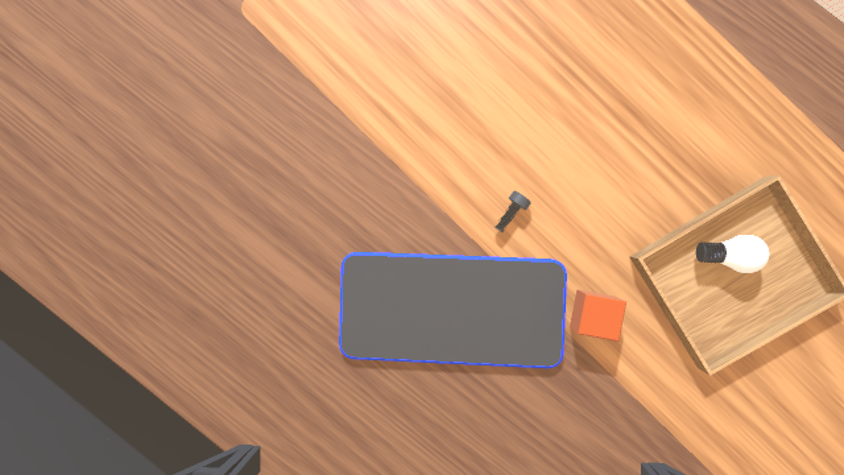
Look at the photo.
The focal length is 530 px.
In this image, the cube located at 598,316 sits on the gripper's right.
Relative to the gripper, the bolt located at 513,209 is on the right.
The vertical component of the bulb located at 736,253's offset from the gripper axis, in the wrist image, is 4.1 centimetres up.
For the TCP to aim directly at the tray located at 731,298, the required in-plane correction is 19.6 centimetres to the right and 0.9 centimetres up.
